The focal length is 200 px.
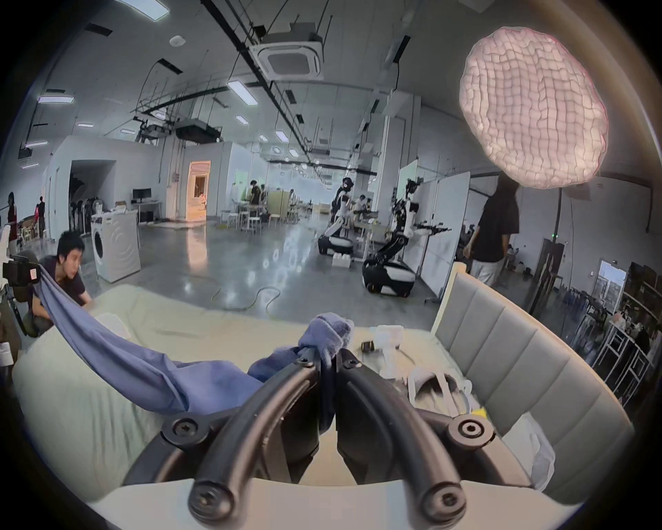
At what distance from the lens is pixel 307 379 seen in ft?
0.250

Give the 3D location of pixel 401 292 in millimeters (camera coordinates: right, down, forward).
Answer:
(890, 348, 2372)

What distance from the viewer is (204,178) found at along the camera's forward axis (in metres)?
5.572

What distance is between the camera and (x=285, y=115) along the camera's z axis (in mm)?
4423

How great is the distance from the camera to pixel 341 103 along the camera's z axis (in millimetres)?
4833

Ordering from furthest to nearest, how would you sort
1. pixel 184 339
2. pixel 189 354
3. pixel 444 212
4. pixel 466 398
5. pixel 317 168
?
pixel 317 168 > pixel 444 212 > pixel 184 339 > pixel 189 354 > pixel 466 398

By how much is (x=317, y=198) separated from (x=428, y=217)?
4372 millimetres

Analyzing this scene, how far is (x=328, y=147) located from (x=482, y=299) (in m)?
7.493

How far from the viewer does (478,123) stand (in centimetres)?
64.5

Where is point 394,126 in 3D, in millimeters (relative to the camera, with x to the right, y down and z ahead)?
(1828, -3998, 4531)

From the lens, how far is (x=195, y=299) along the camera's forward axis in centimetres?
163.8

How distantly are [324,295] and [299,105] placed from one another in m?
6.502

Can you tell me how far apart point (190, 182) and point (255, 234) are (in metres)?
3.795

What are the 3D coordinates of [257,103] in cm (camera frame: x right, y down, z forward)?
(-170.3, -374.0, 329.0)

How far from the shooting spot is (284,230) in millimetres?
5473

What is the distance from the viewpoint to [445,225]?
2397 mm

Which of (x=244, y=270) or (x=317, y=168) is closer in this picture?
(x=244, y=270)

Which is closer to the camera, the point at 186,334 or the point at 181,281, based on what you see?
the point at 186,334

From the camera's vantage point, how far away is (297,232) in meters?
5.405

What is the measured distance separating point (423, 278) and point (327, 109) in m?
6.069

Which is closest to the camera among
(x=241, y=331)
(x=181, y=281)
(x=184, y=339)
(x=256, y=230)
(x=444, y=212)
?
(x=184, y=339)

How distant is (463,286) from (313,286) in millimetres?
1872
